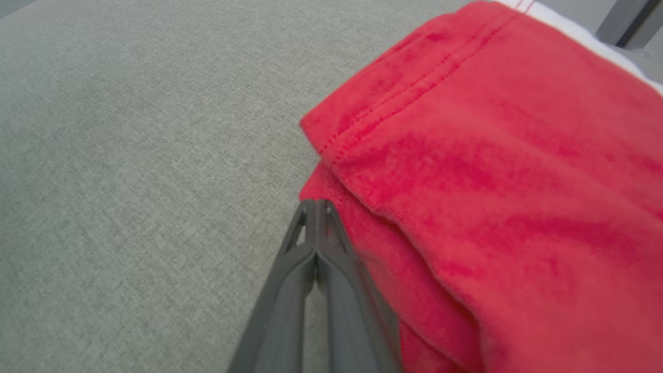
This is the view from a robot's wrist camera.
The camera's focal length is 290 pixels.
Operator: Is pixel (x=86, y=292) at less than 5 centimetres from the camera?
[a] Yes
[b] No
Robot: [b] No
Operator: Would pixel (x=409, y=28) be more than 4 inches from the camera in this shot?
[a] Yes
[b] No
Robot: [a] Yes
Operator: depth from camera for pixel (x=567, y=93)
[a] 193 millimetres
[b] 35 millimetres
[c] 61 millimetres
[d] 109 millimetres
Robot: [d] 109 millimetres
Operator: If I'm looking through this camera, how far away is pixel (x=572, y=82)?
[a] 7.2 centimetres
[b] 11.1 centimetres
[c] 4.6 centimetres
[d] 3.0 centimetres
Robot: [b] 11.1 centimetres
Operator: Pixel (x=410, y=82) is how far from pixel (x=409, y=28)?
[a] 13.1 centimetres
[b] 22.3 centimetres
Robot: [a] 13.1 centimetres
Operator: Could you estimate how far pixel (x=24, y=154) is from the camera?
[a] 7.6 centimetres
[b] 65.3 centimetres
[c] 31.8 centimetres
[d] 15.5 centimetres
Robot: [d] 15.5 centimetres
